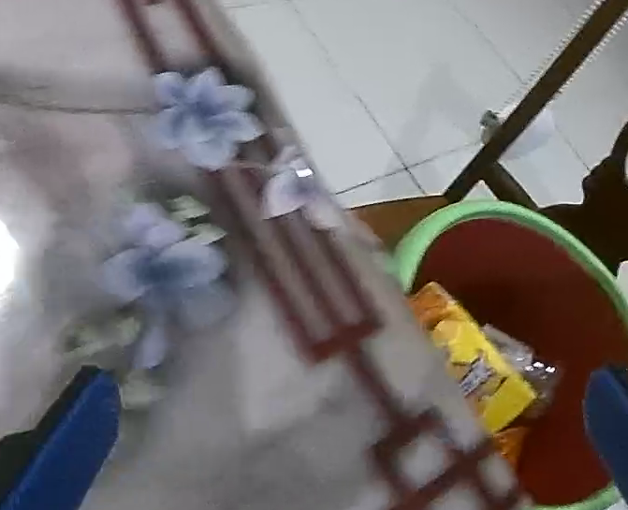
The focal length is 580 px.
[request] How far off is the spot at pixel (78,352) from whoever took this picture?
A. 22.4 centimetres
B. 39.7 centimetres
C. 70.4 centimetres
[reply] A. 22.4 centimetres
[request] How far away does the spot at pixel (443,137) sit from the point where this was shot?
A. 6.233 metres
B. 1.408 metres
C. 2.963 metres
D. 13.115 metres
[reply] B. 1.408 metres
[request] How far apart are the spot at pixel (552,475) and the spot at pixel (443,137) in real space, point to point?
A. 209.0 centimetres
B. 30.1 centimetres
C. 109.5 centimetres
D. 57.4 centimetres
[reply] C. 109.5 centimetres
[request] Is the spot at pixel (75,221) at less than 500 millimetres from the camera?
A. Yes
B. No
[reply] A. Yes
